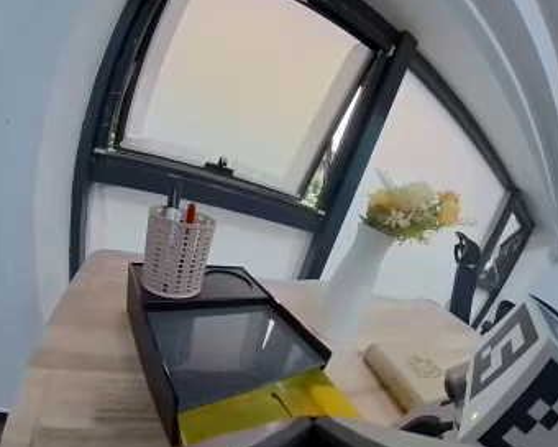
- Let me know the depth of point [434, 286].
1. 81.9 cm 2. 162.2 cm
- 2.
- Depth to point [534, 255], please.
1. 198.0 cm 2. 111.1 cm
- 1.
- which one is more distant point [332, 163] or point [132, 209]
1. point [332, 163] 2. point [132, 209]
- 1.
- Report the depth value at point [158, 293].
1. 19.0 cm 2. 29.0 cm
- 2.
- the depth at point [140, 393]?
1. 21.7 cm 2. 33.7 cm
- 1.
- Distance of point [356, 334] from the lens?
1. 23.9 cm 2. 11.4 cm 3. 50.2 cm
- 3.
